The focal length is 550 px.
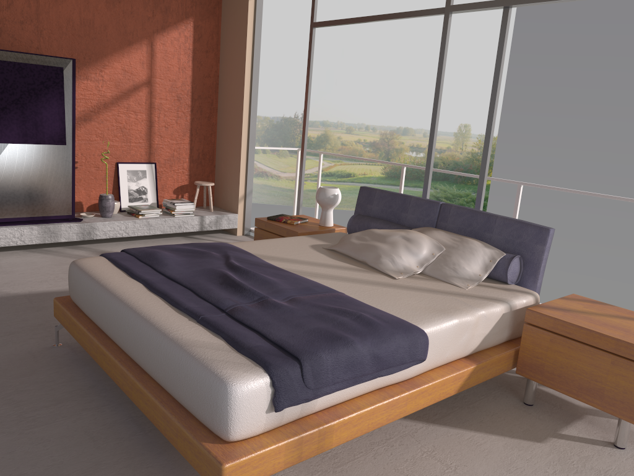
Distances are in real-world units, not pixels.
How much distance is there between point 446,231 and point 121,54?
418 centimetres

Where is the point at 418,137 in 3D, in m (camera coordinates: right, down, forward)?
(4.31, -4.25, 23.21)

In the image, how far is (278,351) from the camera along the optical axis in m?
2.17

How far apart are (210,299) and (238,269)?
461 mm

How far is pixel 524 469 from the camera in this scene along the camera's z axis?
8.24ft

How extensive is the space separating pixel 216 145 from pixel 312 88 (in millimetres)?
16612

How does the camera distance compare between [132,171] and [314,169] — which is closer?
[132,171]

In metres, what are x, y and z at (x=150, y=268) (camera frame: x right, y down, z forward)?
(-0.95, 0.17, 3.12)

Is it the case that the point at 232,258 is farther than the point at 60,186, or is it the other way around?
the point at 60,186

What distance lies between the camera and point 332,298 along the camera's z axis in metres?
2.82

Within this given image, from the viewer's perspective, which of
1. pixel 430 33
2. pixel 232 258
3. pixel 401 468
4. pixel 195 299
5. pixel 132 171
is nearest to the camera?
pixel 401 468

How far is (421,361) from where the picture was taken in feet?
8.42

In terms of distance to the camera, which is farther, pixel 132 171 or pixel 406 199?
pixel 132 171

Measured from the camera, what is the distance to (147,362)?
7.83ft

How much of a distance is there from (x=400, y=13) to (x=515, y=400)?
10.7 feet

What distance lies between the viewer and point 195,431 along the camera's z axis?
6.76 ft

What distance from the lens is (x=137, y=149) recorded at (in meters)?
6.28

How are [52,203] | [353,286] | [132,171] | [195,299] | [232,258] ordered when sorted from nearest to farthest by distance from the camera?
[195,299], [353,286], [232,258], [52,203], [132,171]

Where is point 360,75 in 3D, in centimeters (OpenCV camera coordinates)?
(180, -668, 2264)

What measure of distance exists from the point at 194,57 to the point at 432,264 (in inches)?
172

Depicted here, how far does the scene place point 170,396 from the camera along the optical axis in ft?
7.52

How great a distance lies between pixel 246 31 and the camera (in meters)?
6.23

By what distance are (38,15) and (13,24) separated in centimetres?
26
